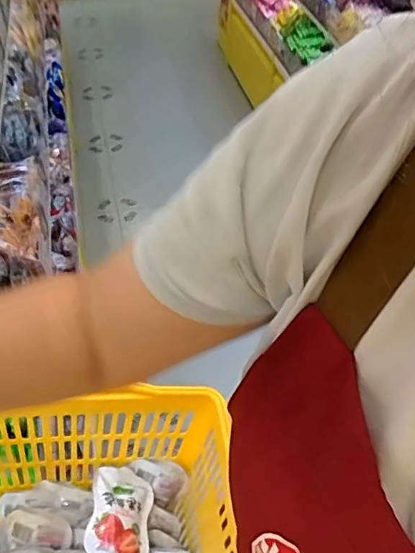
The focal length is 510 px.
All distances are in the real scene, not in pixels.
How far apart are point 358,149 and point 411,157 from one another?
21 mm

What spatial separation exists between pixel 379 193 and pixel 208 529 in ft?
1.52

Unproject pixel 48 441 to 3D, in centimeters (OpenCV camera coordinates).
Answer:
(-19.2, 20.0, 56.8)

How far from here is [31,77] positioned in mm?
1652

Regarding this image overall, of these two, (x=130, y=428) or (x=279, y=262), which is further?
(x=130, y=428)

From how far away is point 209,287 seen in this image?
0.979ft

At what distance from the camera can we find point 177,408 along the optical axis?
0.58 meters

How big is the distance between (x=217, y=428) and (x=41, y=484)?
9.71 inches

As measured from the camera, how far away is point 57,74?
2.12m

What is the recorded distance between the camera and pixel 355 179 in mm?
233

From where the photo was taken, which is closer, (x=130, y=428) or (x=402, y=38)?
(x=402, y=38)

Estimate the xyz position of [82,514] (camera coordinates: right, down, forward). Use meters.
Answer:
(-0.157, 0.301, 0.585)

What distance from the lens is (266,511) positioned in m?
0.28

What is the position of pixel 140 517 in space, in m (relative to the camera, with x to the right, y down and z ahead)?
(-0.083, 0.302, 0.583)

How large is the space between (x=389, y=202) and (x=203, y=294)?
11.5 cm

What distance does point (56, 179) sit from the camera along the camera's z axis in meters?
1.74

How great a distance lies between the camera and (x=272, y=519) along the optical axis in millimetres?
272

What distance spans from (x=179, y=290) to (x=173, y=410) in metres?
0.32

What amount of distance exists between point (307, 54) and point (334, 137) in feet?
7.84

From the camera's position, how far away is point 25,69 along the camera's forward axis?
167.7cm
